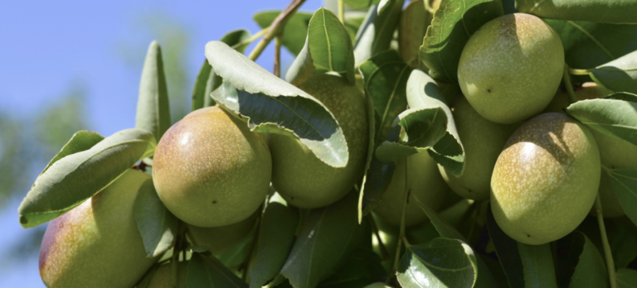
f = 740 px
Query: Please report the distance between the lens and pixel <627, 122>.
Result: That's 18 cm.
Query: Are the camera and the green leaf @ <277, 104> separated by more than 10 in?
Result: No
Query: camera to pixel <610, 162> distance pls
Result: Roughly 20 cm.
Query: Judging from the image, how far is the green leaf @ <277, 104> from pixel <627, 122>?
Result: That's roughly 9 cm.
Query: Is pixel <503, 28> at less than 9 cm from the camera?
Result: No
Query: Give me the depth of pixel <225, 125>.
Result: Close to 21 cm.
